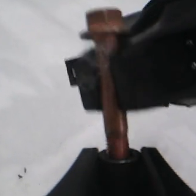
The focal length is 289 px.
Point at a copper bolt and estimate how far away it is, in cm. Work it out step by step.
Position in the image: (110, 90)
Opposite edges: (103, 8), (118, 160)
Size in pixels = √((118 − 103)² + (160 − 8)²) = 153 px
Actual size ≈ 5.5 cm
Distance from the camera = focal length × actual size / size in pixels = 289 × 5.5 / 153 = 10.4 cm
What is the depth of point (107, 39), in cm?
10.3
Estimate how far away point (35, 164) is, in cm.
28.7
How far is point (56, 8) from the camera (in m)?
0.601
